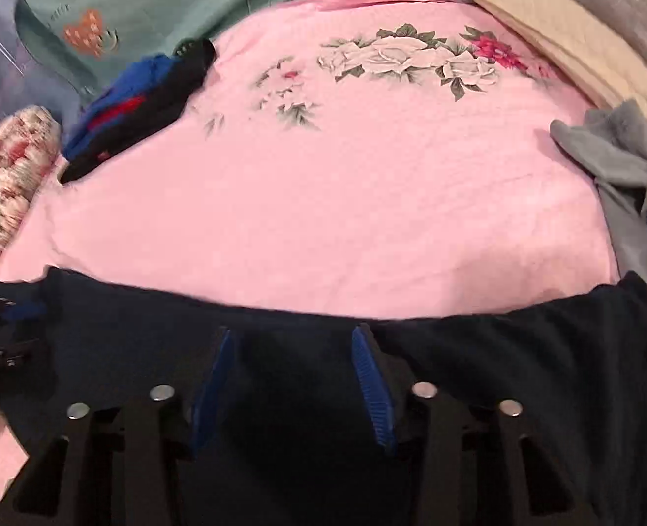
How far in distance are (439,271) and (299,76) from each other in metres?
0.27

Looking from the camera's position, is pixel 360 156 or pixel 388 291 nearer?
pixel 388 291

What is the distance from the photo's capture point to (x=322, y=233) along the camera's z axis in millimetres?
172

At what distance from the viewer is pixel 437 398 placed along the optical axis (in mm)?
74

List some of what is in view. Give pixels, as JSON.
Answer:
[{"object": "crumpled grey-blue garment", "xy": [619, 158]}, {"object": "floral pillow", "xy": [4, 193]}]

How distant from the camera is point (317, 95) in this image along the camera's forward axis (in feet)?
0.85

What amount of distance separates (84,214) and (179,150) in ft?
0.53

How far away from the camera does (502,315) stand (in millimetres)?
111

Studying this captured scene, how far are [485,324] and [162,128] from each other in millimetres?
408

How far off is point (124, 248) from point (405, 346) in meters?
0.24

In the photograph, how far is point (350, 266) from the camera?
0.15m

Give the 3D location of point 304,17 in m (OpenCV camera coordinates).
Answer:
(-0.019, -0.399, 0.374)

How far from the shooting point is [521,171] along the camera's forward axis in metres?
0.16

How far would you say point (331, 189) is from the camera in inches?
7.49

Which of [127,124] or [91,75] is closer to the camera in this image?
[127,124]

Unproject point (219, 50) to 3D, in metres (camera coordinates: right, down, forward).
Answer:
(-0.159, -0.344, 0.378)

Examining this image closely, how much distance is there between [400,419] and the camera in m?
0.07

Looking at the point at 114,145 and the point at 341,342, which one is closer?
the point at 341,342
